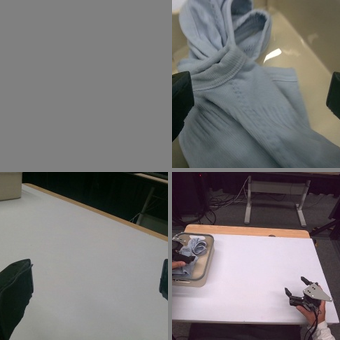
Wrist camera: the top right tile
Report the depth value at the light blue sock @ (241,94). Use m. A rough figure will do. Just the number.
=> 0.15
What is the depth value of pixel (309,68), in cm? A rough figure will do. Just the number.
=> 19
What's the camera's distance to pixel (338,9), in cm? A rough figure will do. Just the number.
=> 13
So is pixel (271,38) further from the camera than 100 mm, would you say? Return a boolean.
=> true
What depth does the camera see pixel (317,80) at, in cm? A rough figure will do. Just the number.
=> 18
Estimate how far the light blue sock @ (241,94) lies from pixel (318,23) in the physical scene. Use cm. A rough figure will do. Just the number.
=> 11
